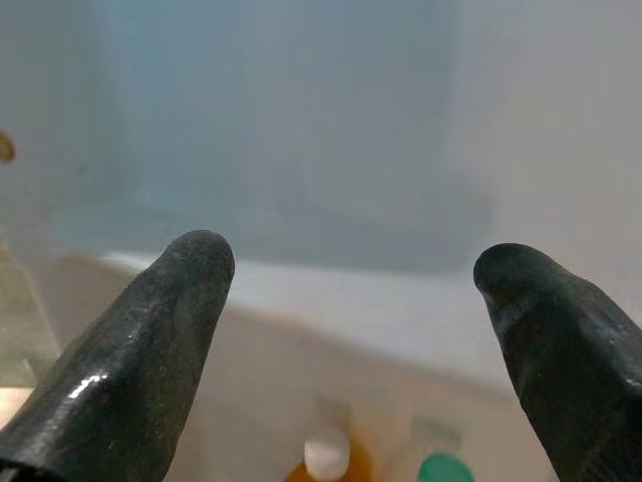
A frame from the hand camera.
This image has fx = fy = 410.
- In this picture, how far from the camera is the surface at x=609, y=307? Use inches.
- 2.6 inches.
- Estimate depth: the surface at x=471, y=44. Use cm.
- Roughly 14.7 centimetres.
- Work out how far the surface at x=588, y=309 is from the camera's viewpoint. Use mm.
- That's 67 millimetres.
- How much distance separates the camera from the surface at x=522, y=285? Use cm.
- Close to 8.1 centimetres.
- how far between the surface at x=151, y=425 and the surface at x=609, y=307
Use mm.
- It's about 77 millimetres.
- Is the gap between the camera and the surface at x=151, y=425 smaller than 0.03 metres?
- no
